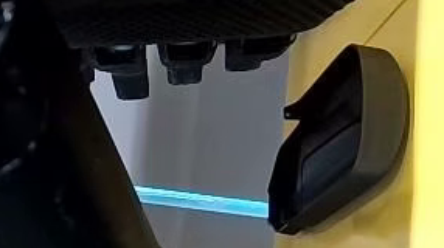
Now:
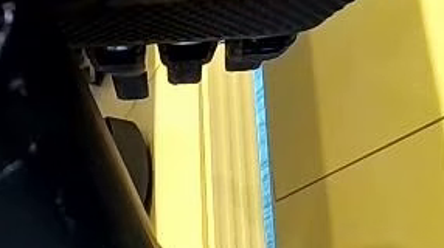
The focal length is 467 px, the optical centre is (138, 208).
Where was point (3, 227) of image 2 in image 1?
on the gripper
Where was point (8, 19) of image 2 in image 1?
on the gripper
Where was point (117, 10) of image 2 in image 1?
on the gripper
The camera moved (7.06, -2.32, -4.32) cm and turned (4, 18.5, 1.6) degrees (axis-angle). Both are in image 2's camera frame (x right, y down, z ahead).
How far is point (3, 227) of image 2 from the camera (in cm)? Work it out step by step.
Match in image 1: it moves with the camera, so can't triangulate
Depth by eye ≈ 6.2 cm
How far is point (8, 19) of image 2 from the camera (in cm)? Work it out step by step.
Match in image 1: it moves with the camera, so can't triangulate
Depth by eye ≈ 5.5 cm
